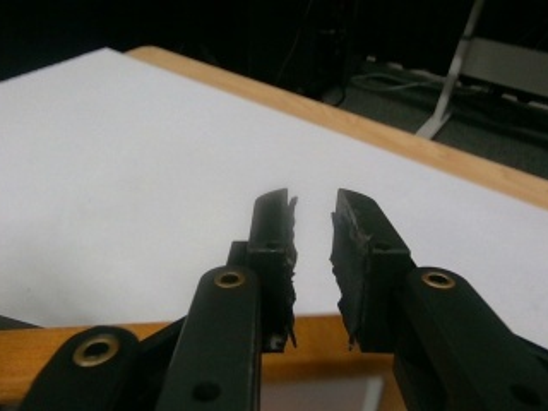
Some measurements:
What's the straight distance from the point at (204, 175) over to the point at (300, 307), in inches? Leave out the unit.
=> 7.1
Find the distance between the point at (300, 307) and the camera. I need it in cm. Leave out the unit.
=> 27.3
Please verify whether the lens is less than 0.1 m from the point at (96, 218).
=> no
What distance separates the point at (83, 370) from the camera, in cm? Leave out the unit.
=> 5.2
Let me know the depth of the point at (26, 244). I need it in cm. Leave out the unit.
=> 31.1
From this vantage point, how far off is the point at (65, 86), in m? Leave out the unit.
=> 0.531
